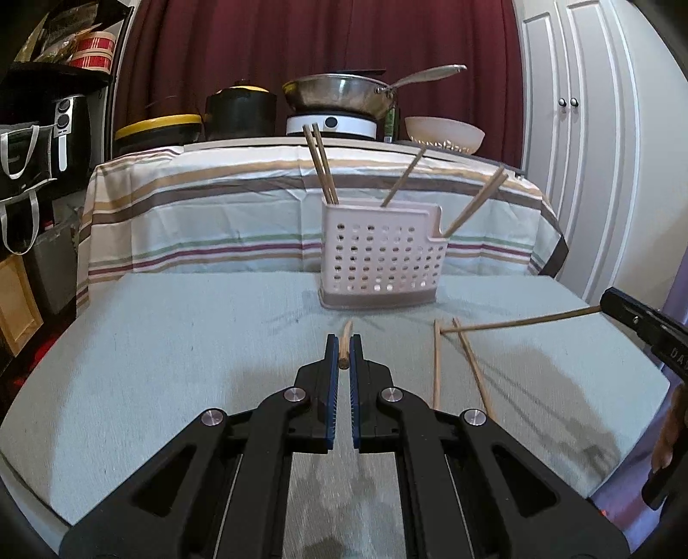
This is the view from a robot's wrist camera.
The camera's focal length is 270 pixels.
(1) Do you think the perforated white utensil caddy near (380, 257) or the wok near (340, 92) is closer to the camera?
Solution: The perforated white utensil caddy.
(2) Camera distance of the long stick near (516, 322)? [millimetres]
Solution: Around 335 millimetres.
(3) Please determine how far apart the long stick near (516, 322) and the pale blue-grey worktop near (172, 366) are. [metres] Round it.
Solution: Around 0.46 metres.
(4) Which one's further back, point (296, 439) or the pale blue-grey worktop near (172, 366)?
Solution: The pale blue-grey worktop near (172, 366).
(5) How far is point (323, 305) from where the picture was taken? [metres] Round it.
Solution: Around 0.37 metres.
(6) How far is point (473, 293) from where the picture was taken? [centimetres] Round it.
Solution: Around 44 centimetres.
